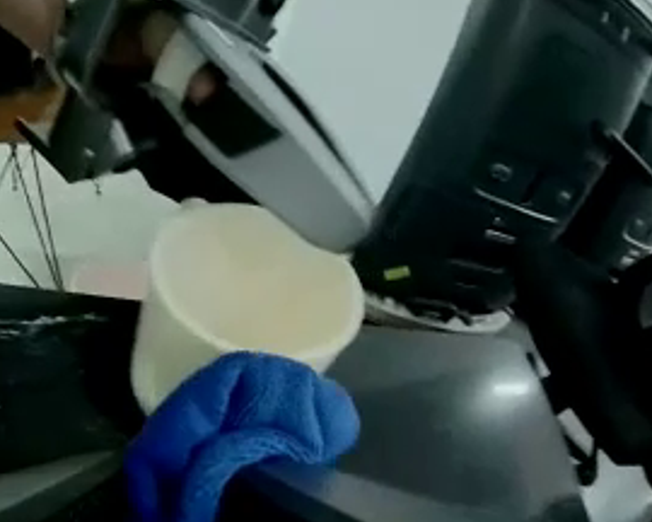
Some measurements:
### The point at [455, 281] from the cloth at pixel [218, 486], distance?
1.066 m.

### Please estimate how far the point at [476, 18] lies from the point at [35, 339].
0.932 m.

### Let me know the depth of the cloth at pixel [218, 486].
0.075 m.

